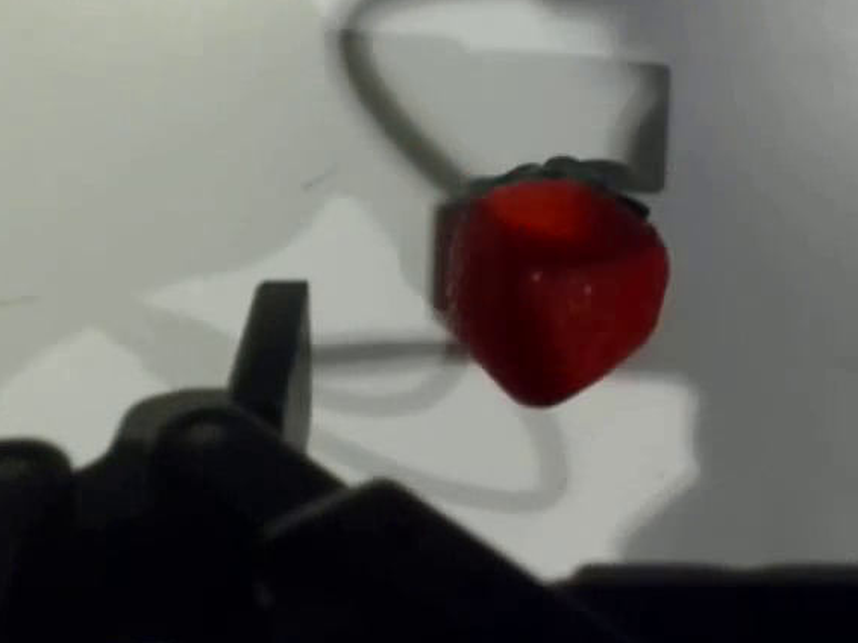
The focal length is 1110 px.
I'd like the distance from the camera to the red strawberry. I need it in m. Around 0.225 meters.
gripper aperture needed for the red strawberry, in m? Somewhere near 0.047 meters.
